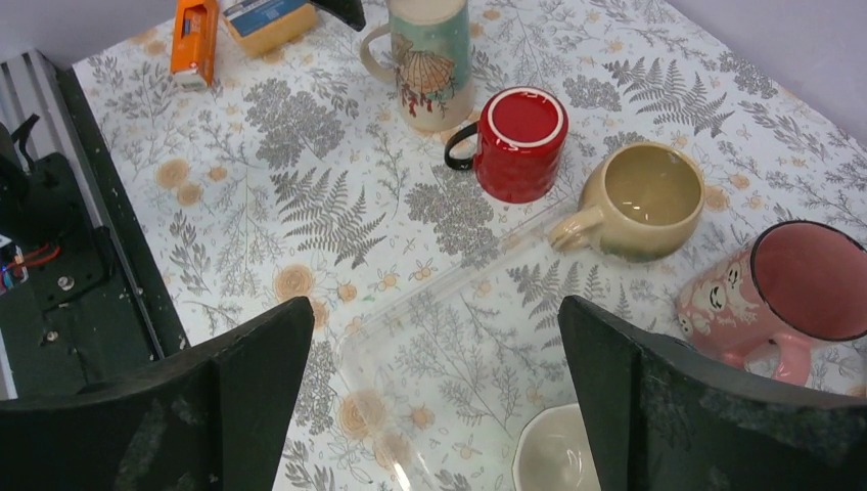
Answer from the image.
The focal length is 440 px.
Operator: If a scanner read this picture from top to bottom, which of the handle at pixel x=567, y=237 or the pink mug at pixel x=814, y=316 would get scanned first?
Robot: The handle.
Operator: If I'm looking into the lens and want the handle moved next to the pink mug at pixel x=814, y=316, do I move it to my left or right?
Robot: Left.
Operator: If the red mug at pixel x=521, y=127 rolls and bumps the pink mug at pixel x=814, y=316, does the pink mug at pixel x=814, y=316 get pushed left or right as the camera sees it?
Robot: Right.
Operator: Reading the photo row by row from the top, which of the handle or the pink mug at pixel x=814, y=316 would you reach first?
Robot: The handle.
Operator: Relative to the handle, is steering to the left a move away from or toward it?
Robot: Away from.
